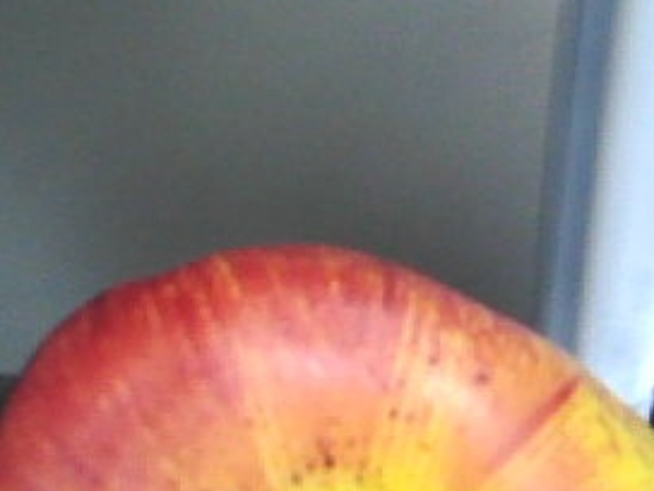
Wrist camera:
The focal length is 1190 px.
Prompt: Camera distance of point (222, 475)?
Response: 9 centimetres

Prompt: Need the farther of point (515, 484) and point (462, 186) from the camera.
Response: point (462, 186)

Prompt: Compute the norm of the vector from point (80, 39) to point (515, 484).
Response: 220 centimetres

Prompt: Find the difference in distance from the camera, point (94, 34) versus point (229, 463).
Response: 212 centimetres

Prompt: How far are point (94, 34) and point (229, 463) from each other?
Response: 220 centimetres

